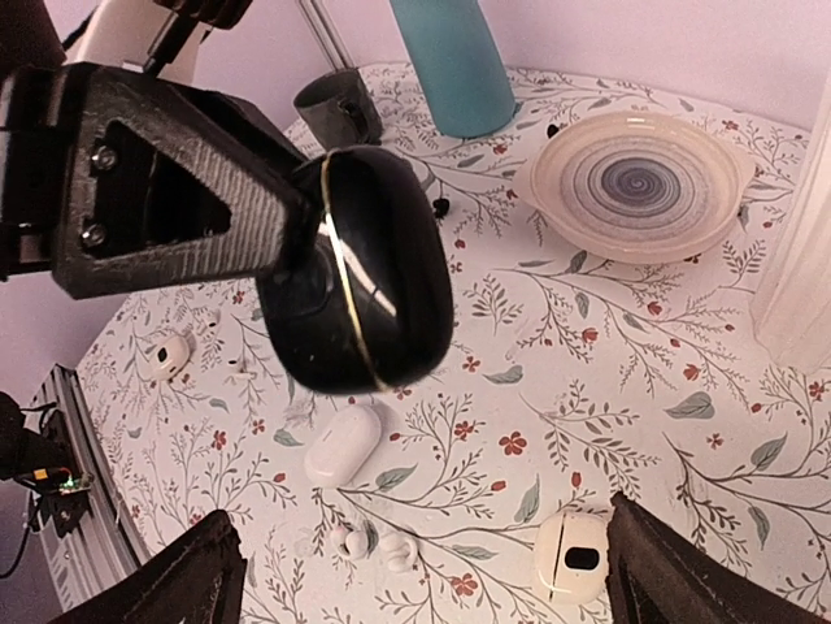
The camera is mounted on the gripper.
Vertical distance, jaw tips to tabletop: 7 inches.
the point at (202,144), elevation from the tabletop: 10 inches.
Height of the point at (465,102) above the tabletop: 2 inches.
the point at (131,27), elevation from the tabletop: 11 inches.
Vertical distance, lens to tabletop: 11 inches.
